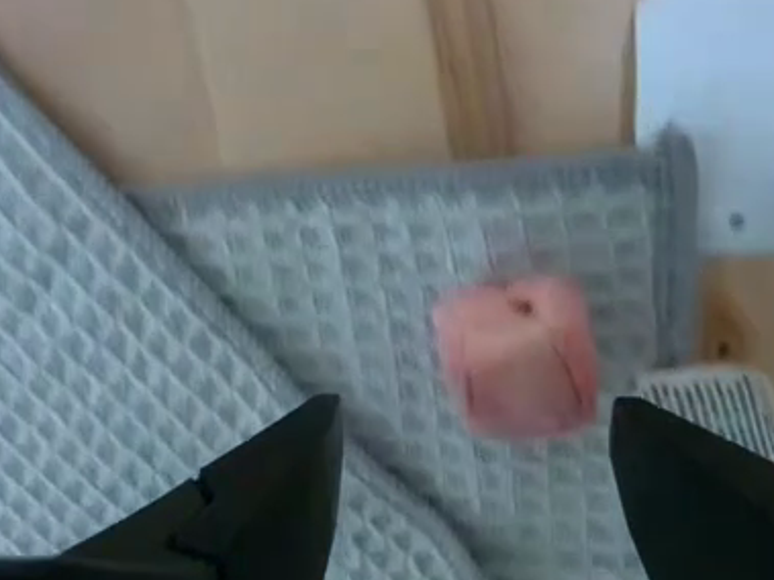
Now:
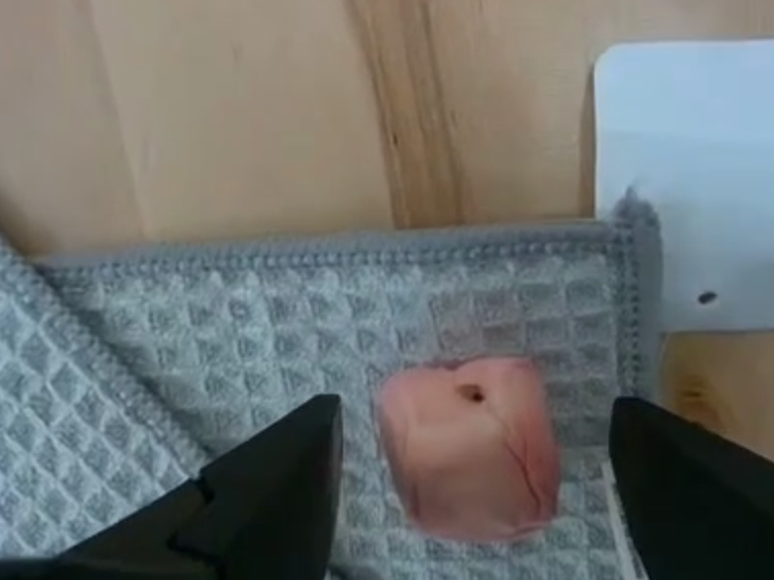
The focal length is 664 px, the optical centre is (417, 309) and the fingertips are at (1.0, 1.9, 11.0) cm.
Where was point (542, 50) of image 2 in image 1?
out of view
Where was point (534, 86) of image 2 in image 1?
[580, 25]
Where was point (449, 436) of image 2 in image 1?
[501, 344]
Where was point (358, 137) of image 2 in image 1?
[416, 74]
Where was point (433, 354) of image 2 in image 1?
[485, 274]
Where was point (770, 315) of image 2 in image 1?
out of view
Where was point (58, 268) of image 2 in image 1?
[146, 196]
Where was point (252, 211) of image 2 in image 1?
[319, 142]
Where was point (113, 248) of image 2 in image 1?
[195, 178]
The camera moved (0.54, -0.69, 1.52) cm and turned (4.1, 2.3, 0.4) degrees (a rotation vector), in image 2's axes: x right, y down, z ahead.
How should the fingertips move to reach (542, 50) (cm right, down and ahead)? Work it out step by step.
Match in image 1: out of view, so can't triangulate
Depth by eye ~ 12.2 cm
Right of the camera = (x - centre x) * depth / focal length = (542 - 417) * 12.2 / 664 = 2.3 cm
Down from the camera = (y - centre y) * depth / focal length = (50 - 309) * 12.2 / 664 = -4.8 cm
From the fingertips = (right, down, depth) - fingertips = (2.3, -4.8, 12.2) - (1.0, 1.9, 11.0) = (1.3, -6.7, 1.2) cm
Between the fingers? no
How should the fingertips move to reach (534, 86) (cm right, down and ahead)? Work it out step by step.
Match in image 1: (580, 25)
Lens distortion: small, but the shift is too small to rely on once the turn is undone
Depth by eye ~ 12.3 cm
Right of the camera = (x - centre x) * depth / focal length = (534 - 417) * 12.3 / 664 = 2.2 cm
Down from the camera = (y - centre y) * depth / focal length = (86 - 309) * 12.3 / 664 = -4.1 cm
From the fingertips = (right, down, depth) - fingertips = (2.2, -4.1, 12.3) - (1.0, 1.9, 11.0) = (1.2, -6.0, 1.3) cm
Between the fingers? no
